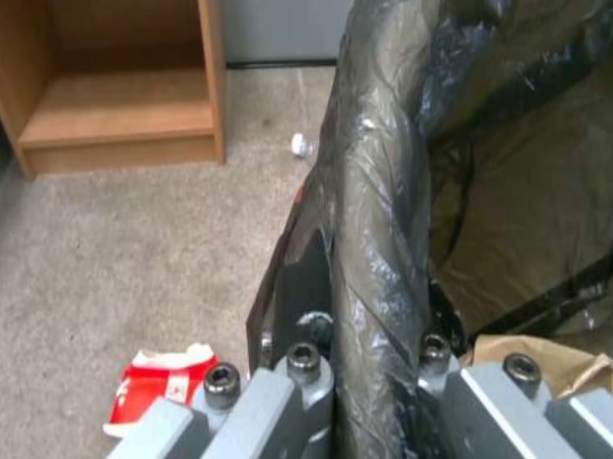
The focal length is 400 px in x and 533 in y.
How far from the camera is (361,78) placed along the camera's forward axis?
12.8 centimetres

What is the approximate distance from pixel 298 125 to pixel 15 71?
0.539 metres

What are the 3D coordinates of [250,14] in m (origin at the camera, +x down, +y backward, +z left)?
(-0.373, -0.957, 0.129)

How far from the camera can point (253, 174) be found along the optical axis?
2.571 ft

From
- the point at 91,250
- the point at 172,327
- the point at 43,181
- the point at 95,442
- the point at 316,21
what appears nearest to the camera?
the point at 95,442

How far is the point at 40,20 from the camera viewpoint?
828 mm

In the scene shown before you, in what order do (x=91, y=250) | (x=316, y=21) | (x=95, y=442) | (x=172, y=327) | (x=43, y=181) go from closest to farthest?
(x=95, y=442), (x=172, y=327), (x=91, y=250), (x=43, y=181), (x=316, y=21)

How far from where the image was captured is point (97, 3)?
0.896m

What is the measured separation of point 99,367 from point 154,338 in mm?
77

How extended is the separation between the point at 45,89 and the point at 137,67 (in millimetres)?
185

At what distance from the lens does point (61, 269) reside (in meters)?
0.631

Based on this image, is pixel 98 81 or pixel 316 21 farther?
pixel 316 21

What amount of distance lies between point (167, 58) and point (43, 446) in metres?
0.654

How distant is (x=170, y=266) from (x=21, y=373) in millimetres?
227

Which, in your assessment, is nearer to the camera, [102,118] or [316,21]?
[102,118]

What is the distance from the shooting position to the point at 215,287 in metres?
0.620

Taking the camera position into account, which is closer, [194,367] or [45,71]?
[194,367]

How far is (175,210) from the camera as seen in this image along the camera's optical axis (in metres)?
0.717

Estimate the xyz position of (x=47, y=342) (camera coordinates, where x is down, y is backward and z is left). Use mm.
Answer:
(120, -550, 366)

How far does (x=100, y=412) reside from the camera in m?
0.495

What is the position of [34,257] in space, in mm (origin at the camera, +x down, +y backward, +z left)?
(34, -643, 446)

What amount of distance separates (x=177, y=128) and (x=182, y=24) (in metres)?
0.290

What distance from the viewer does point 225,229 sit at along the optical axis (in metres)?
0.694
